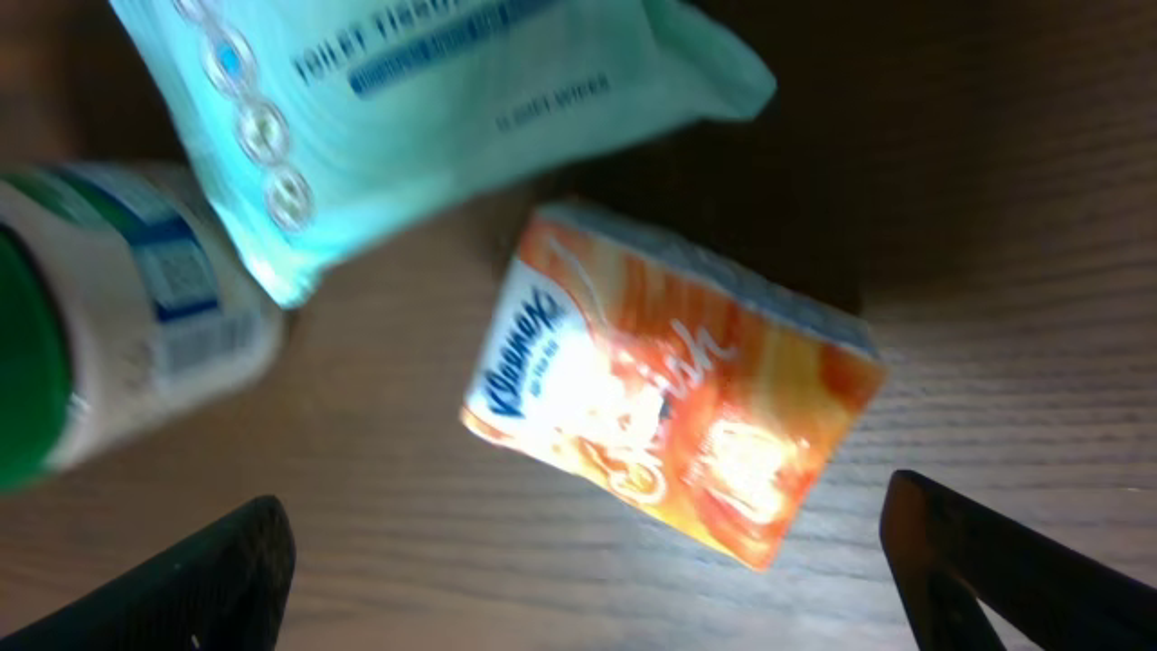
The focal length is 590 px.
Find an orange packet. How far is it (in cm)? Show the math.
Pixel: (673, 378)
Endpoints: (501, 298), (829, 455)
Span in the image = sqrt((829 - 501)^2 + (455 - 298)^2) = 364 px
Real span ≈ 6.8 cm
Distance = focal length * real span / span in the image = 590 * 6.8 / 364 = 11.0 cm
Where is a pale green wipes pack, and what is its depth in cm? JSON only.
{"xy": [364, 109], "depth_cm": 11.7}
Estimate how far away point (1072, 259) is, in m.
0.113
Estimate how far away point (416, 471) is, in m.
0.172
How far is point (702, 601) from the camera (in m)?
0.156
